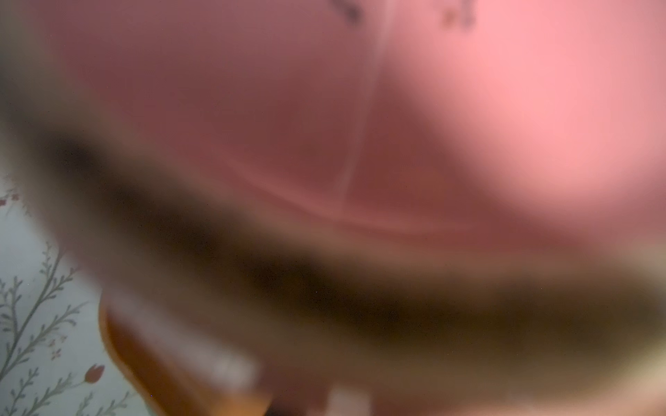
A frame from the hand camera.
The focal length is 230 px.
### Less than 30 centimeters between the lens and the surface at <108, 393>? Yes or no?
yes

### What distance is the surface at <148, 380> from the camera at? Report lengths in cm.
Roughly 11.0 centimeters.

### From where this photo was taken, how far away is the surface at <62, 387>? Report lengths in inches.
The depth is 4.7 inches.

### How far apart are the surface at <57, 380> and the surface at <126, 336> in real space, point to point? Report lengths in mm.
The distance is about 45 millimeters.

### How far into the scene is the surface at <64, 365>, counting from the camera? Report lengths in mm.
The camera is 120 millimeters from the surface at <64, 365>.

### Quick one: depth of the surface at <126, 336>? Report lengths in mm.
Roughly 115 millimeters from the viewpoint.

